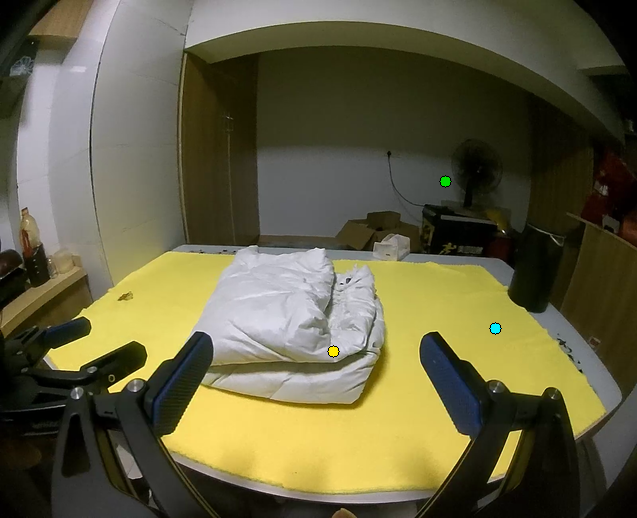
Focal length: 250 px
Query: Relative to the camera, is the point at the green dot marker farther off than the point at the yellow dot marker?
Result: yes
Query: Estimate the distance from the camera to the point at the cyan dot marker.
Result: roughly 0.406 m
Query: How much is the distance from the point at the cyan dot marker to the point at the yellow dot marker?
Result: roughly 0.380 m
